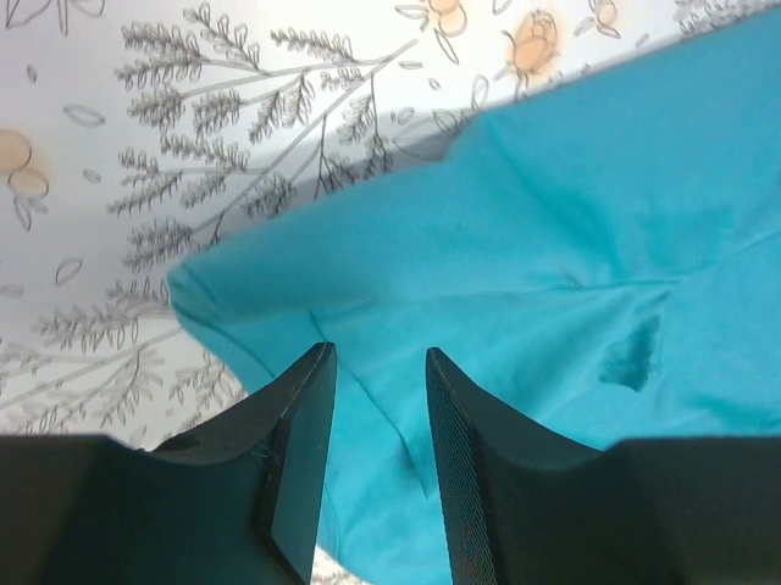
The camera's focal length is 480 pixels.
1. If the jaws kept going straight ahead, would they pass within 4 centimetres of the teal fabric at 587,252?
no
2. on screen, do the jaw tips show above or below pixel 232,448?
above
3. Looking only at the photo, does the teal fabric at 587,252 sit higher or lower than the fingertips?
higher
